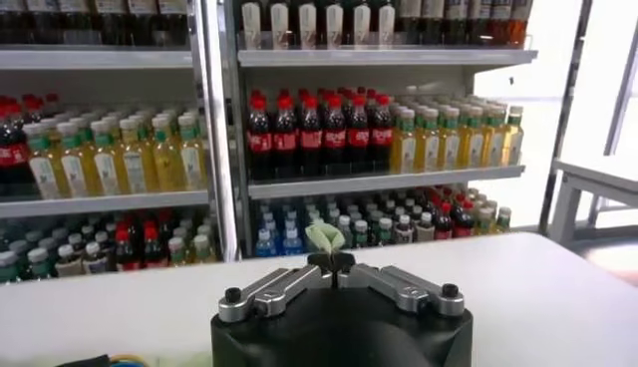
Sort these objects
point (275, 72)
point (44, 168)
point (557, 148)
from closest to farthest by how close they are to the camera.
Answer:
point (44, 168) → point (557, 148) → point (275, 72)

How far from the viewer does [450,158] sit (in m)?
1.016

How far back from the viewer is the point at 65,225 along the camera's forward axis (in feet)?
3.417

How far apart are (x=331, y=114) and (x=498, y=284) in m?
0.662

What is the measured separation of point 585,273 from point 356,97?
0.700 m

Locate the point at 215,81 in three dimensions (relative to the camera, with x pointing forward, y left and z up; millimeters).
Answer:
(730, 238, 236)

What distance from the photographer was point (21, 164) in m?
0.820

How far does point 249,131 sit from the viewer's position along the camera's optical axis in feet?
2.931

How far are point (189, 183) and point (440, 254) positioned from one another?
0.698 m

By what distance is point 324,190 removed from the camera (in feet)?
3.124

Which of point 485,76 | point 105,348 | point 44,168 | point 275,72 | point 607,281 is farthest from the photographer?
point 485,76

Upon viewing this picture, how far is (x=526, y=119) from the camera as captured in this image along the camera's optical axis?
5.379 ft

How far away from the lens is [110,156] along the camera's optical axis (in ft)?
2.770

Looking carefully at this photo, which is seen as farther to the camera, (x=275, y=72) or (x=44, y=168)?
(x=275, y=72)

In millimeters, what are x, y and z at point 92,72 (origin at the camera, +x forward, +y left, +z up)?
(1083, 764, 381)

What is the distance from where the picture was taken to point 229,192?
2.619ft

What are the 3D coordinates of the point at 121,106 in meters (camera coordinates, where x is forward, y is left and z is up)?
(1.110, 0.683, 0.275)

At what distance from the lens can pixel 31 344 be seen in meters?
0.292

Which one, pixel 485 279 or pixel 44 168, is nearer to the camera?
pixel 485 279

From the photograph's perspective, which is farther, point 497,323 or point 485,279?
point 485,279

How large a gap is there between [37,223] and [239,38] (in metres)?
0.879

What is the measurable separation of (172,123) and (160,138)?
57mm

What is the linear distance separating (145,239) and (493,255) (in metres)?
0.872
